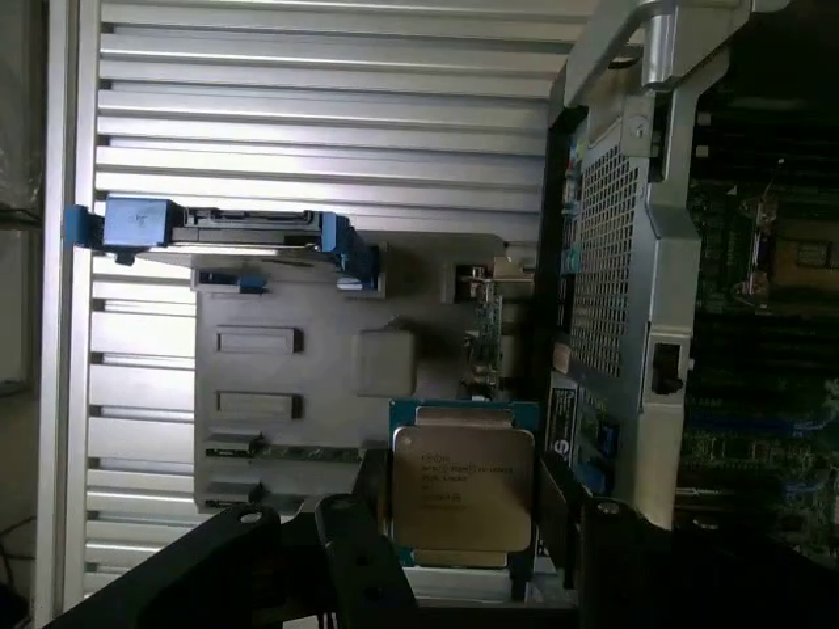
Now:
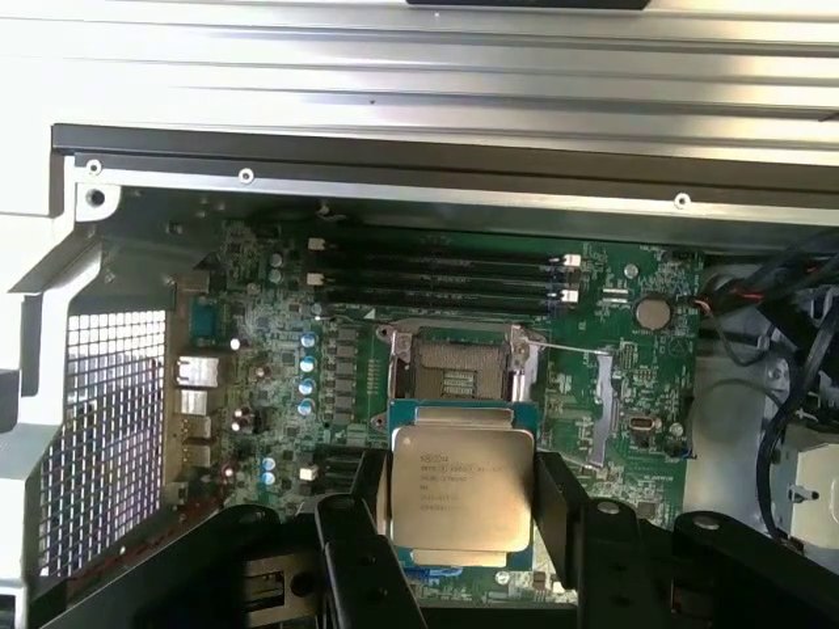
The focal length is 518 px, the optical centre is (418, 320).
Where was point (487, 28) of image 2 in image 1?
out of view
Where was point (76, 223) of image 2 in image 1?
[751, 15]
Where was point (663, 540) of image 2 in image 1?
on the gripper
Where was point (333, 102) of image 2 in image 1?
out of view
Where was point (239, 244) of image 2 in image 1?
hidden
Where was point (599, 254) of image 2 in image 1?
out of view
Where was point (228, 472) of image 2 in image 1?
hidden
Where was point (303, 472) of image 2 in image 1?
hidden
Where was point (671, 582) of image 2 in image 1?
on the gripper
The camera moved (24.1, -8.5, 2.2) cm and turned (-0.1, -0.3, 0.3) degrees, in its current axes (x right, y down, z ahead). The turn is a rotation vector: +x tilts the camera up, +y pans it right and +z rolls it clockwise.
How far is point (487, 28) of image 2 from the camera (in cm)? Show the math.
Match in image 1: out of view, so can't triangulate
Estimated depth ≈ 32.3 cm
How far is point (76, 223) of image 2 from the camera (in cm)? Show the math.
Match in image 1: (751, 15)
Lens distortion: small
With the camera's turn undone = (751, 15) rotated by (0.1, 0.3, -0.3) degrees = (754, 11)
Parallax in x = 754 − 76 = 678 px
Pixels from centre = 754 − 418 = 336 px
Depth = (focal length × move right − pixels from centre × move ahead) ÷ parallax = (518 × 24.1 − 336 × 2.2) ÷ 678 = (12483.8 − 739.2) ÷ 678 = 11744.6 ÷ 678 = 17.3 cm
